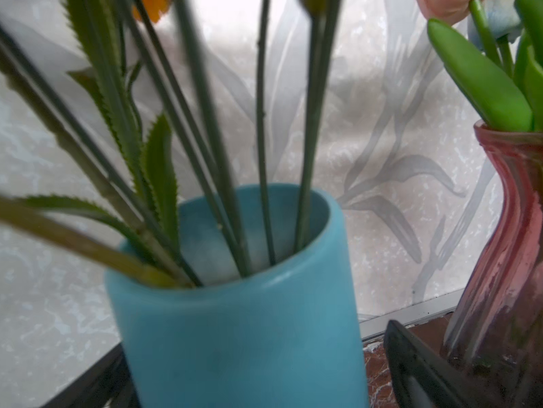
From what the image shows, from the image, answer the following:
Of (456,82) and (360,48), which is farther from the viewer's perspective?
(360,48)

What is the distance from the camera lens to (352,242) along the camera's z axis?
27.6 centimetres

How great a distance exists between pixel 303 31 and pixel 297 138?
86 mm

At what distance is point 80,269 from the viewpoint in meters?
0.22

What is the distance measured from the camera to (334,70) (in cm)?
21.7

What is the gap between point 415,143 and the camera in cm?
25.6

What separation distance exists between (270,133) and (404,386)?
194mm

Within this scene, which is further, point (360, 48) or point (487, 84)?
point (360, 48)

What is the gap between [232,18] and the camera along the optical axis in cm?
18.8

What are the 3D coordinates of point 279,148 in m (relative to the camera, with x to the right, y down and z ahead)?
(0.008, -0.051, 0.228)

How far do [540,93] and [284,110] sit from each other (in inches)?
6.42

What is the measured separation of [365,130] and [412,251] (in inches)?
6.49

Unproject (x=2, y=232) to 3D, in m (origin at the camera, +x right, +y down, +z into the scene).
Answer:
(-0.234, 0.023, 0.197)

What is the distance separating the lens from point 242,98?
20.7cm

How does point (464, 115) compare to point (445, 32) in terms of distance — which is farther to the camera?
point (464, 115)

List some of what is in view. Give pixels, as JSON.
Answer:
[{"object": "blue vase", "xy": [246, 335]}]

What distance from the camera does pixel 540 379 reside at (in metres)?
0.14

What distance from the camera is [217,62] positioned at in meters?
0.20
